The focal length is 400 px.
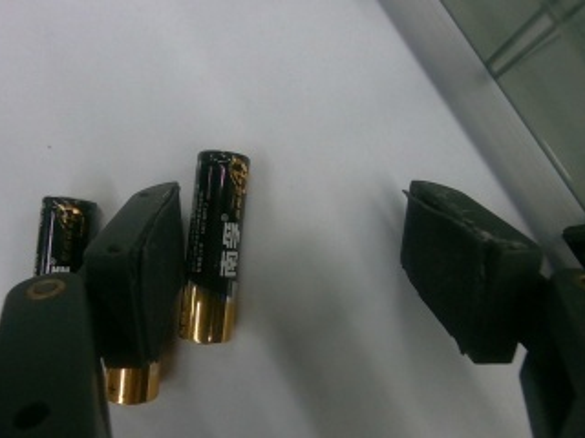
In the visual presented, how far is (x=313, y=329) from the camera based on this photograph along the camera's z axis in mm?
109

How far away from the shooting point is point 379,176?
0.366 feet

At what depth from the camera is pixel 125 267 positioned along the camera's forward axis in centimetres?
6.3

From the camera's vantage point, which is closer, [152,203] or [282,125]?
[152,203]

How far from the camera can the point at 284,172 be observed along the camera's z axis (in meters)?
0.112

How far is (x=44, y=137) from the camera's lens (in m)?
0.113

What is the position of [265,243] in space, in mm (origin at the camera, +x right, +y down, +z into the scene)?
(-8, 7, 111)

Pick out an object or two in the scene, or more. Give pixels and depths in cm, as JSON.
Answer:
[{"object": "batteries", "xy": [214, 247], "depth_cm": 9.9}]

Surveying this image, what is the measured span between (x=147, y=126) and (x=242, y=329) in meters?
0.064

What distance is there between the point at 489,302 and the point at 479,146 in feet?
0.198

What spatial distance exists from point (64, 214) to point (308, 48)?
81 mm

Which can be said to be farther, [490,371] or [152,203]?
[490,371]

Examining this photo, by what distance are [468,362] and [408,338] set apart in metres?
0.017

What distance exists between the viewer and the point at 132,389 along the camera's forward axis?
97 mm

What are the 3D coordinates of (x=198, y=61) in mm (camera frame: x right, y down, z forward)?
(-28, -46, 114)

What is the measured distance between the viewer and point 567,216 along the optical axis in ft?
0.361

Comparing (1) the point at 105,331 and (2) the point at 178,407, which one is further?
(2) the point at 178,407

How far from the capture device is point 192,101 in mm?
113
